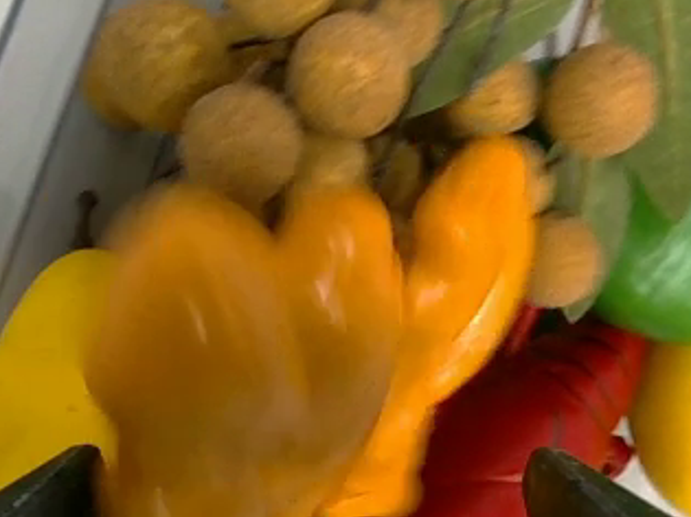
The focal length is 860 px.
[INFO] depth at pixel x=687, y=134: 20 centimetres
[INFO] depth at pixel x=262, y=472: 13 centimetres
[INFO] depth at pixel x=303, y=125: 18 centimetres
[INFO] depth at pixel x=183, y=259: 13 centimetres
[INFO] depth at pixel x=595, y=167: 21 centimetres
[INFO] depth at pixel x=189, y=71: 19 centimetres
